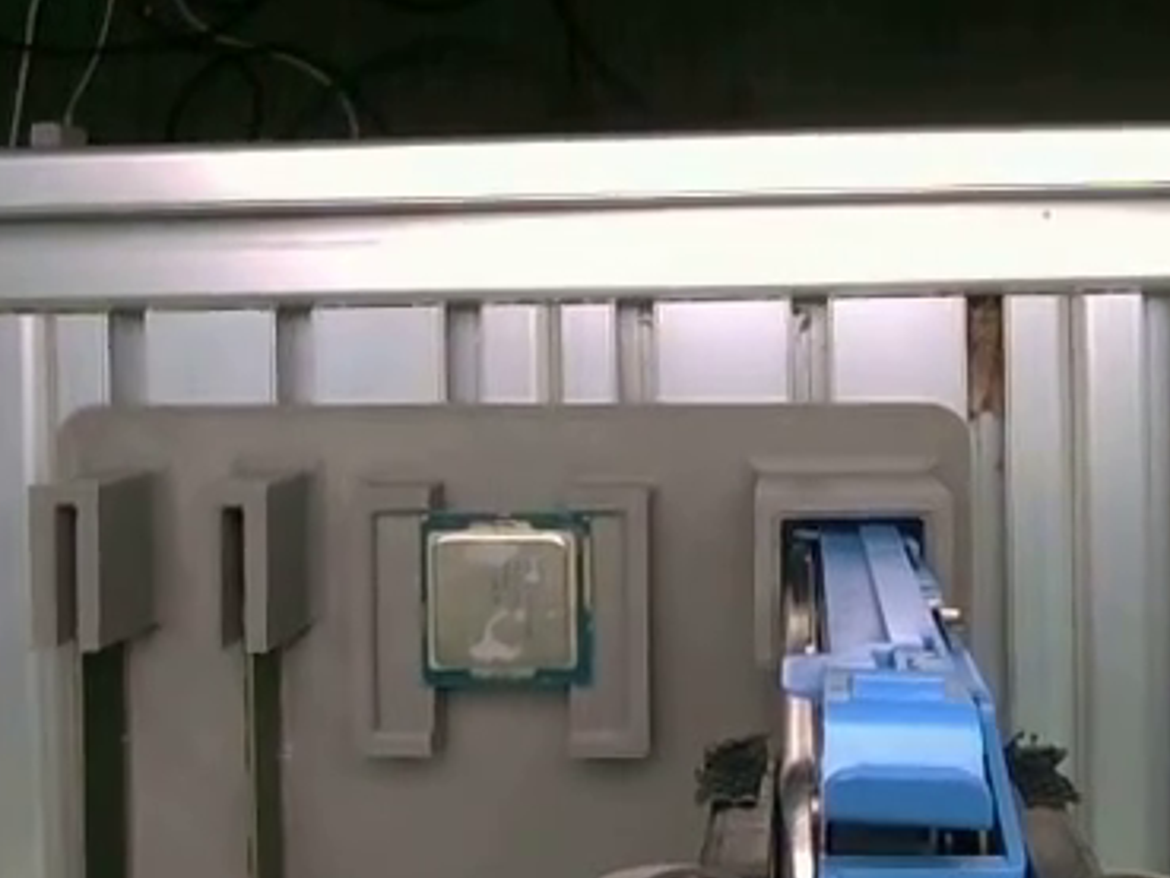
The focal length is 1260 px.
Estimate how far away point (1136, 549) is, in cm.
28.6
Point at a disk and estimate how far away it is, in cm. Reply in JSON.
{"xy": [902, 794], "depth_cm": 13.2}
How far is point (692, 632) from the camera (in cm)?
27.8
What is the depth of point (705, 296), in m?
0.289
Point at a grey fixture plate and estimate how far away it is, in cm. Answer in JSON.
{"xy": [670, 486], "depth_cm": 27.9}
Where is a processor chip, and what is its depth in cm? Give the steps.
Pixel: (505, 594)
Edges: (508, 518), (508, 686)
Size in the image = 686 - 518 = 168 px
Actual size: about 3.6 cm
Distance = focal length * actual size / size in the image = 1260 * 3.6 / 168 = 27.0 cm
